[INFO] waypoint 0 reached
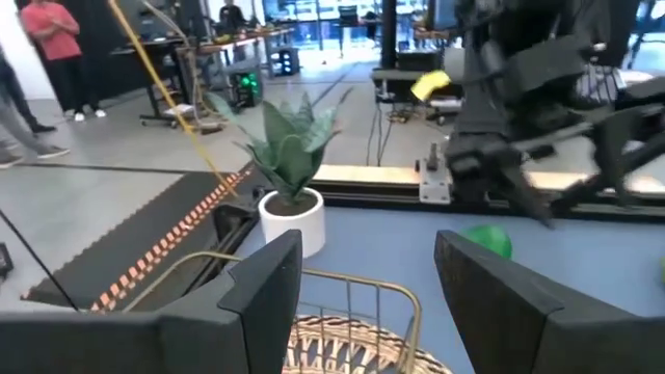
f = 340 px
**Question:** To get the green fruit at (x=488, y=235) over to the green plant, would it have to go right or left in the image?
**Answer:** left

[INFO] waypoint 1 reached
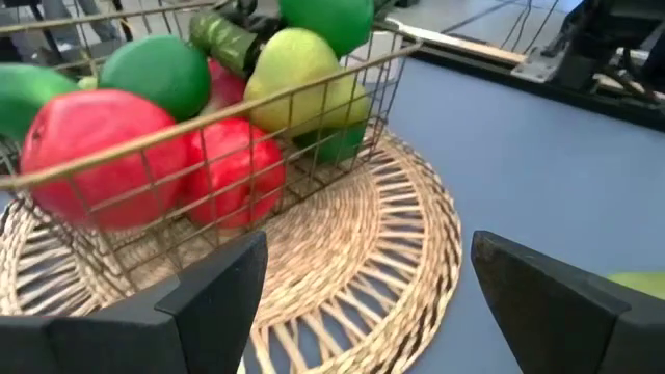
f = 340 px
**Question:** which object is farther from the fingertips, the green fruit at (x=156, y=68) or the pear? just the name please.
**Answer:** green fruit

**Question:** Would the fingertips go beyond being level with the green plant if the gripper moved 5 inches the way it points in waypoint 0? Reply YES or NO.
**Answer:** NO

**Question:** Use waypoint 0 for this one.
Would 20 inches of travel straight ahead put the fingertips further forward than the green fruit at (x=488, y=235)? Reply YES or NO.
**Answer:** YES

